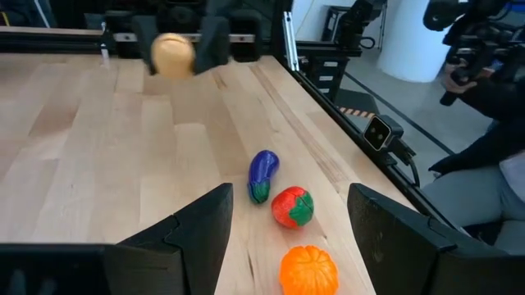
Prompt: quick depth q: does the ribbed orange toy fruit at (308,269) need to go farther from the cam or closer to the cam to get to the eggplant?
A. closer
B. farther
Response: B

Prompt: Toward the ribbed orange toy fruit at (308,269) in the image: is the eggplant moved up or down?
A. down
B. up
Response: A

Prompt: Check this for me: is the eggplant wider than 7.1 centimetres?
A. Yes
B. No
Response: B

